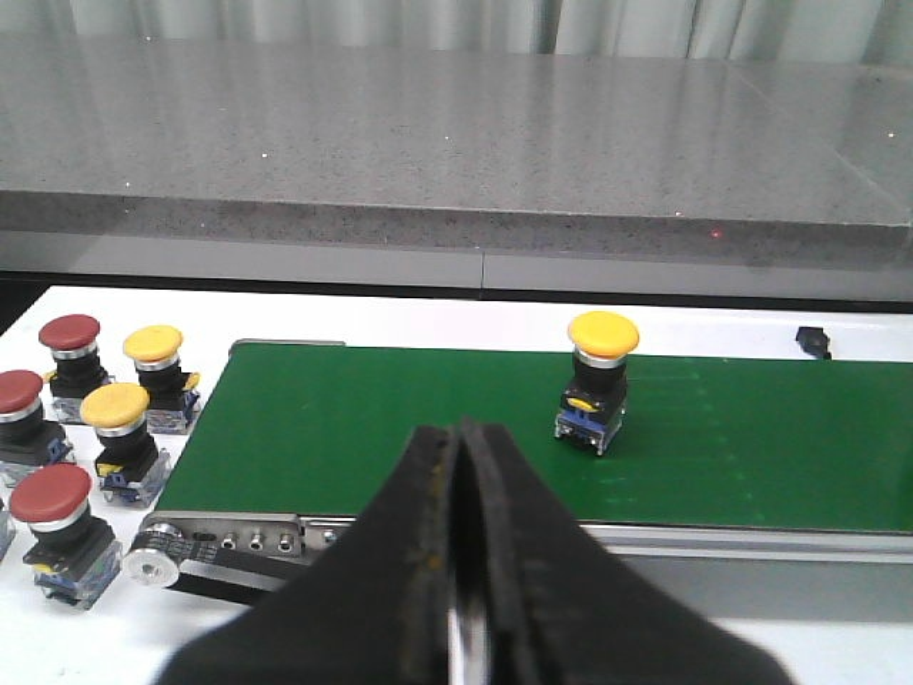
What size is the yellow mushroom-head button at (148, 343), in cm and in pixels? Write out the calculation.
True size ≈ 3.6 cm
Edge pixels: (124, 343), (180, 343)
Apparent size = 180 - 124 = 56 px
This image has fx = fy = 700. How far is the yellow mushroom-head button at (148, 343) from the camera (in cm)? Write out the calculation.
Depth = focal length · true size / apparent size = 700 · 3.6 / 56 = 45.0 cm
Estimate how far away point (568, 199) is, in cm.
63.9
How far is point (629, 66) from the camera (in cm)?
109.8
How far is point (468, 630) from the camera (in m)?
0.10
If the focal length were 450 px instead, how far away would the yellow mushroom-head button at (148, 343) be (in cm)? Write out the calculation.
Depth = focal length · true size / apparent size = 450 · 3.6 / 56 = 28.9 cm
